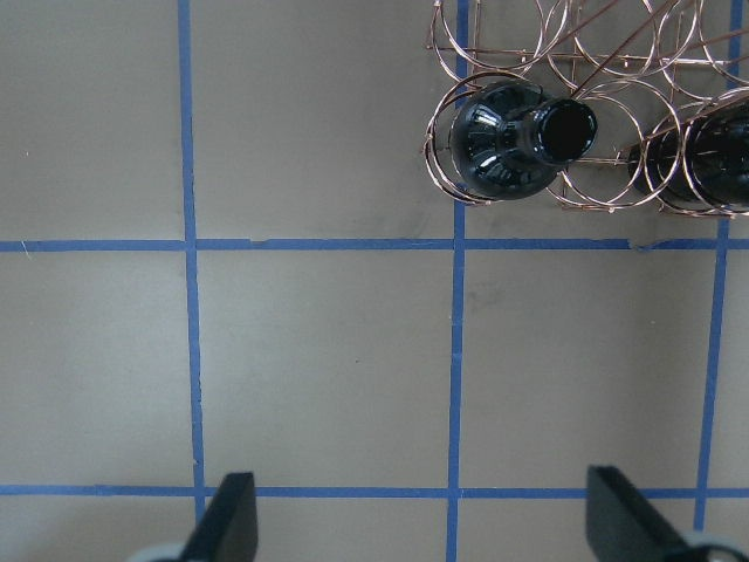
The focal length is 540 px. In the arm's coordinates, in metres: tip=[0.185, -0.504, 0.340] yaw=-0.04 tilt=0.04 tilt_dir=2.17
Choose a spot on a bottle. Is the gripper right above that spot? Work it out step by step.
Bottle: at (516, 135)
Going straight down, the gripper lands at: (399, 320)
Gap right in the image ≈ 0.059 m
Gap up in the image ≈ 0.125 m
Image right, in the arm's axes = (cos(yaw), sin(yaw)) = (cos(-0.04), sin(-0.04)) = (0.999, -0.040)
Image up, in the arm's axes = (-sin(yaw), cos(yaw)) = (0.040, 0.999)
Move = gap right · image right + gap up · image up = 0.059 · (0.999, -0.040) + 0.125 · (0.040, 0.999) = (0.064, 0.123) m
Target = tip + move = (0.185, -0.504) + (0.064, 0.123) = (0.249, -0.381) m
Length of the move = √(0.064² + 0.123²) = 0.139 m
Lined up (within 0.02 m)? 0.139 ≥ 0.02, so no
